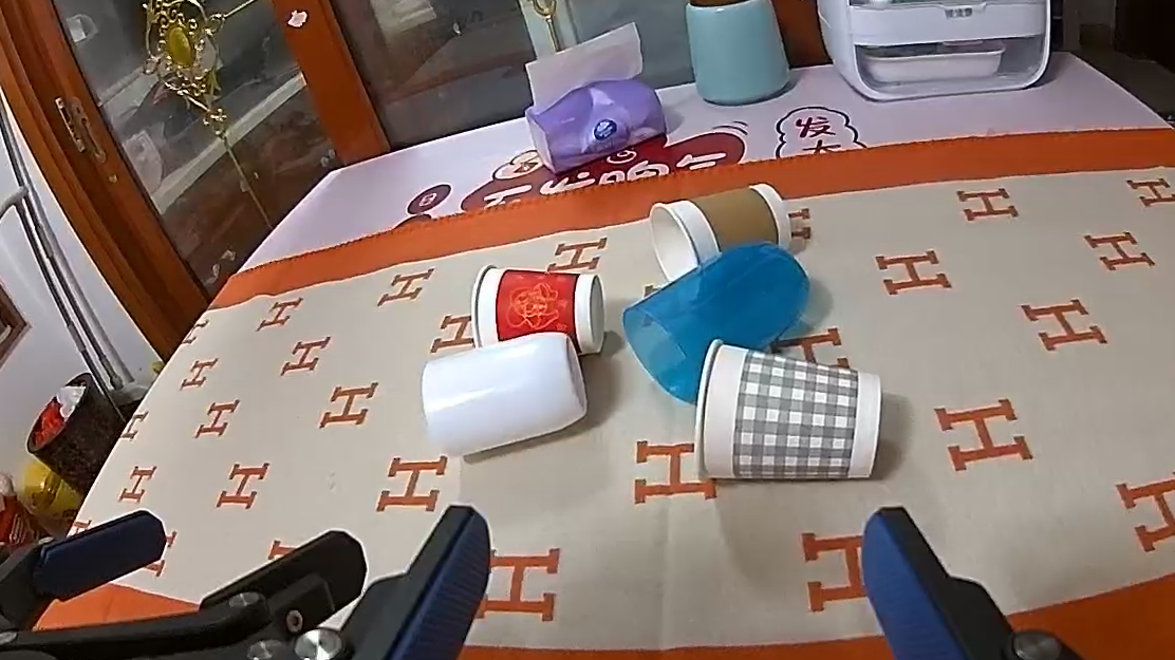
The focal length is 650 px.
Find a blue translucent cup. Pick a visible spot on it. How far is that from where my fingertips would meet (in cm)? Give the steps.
Where the fingertips would meet: at (680, 522), depth ≈ 12.9 cm
Blue translucent cup: at (746, 297), depth ≈ 37.5 cm
Ahead = object depth − fingertip depth = 37.5 − 12.9 = 24.6 cm
Right of the fingertips ≈ 4.0 cm
Down from the fingertips ≈ -6.4 cm
Distance = √(ahead² + right² + down²) = √(24.6² + 4.0² + (-6.4)²) = 25.7 cm
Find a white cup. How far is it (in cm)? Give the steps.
Position in the image: (523, 387)
Opposite edges: (491, 346), (513, 441)
Size in pixels = √((513 − 491)² + (441 − 346)²) = 98 px
Actual size ≈ 5.8 cm
Depth = focal length × actual size / size in pixels = 650 × 5.8 / 98 = 38.5 cm
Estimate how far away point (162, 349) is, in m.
1.166
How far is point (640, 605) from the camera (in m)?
0.298
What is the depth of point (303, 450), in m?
0.432
